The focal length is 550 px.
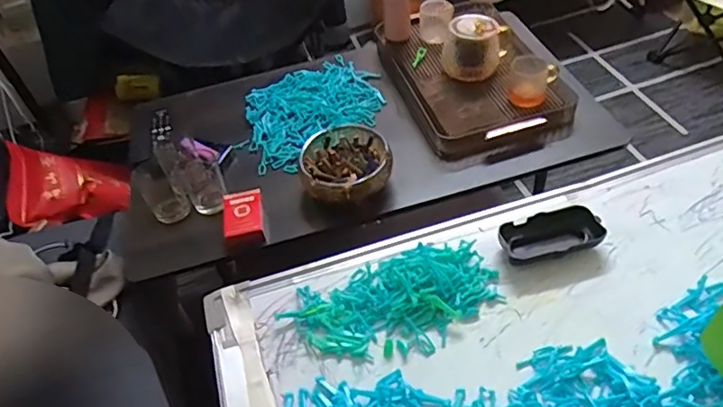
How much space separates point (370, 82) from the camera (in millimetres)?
1036

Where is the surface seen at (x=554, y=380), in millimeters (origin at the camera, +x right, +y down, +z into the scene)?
(175, 161, 500)

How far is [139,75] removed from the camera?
1728mm

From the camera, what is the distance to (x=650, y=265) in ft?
1.890

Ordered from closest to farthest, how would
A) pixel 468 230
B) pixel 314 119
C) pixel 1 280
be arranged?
pixel 468 230
pixel 1 280
pixel 314 119

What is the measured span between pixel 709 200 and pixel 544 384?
0.318 metres

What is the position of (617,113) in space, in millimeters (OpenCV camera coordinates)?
(691, -242, 1485)

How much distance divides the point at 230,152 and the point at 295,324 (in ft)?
1.549

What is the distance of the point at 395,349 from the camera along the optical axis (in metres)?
0.534

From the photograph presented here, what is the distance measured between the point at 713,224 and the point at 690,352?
17.7 cm

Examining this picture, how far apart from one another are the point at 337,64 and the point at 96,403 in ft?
2.348

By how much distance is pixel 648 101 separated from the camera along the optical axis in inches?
60.09

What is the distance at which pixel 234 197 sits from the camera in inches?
33.45

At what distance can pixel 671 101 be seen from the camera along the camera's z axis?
1526 mm

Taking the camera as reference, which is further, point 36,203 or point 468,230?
point 36,203

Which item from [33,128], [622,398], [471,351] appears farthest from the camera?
[33,128]

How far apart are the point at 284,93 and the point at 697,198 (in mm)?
696

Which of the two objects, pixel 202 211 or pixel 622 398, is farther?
pixel 202 211

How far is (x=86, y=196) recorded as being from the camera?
1311mm

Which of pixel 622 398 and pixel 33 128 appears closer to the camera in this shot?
pixel 622 398

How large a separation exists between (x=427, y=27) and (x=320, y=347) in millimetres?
726

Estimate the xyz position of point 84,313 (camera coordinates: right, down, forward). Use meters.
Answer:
(-0.414, 0.165, 0.823)

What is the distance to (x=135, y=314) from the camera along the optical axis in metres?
0.837
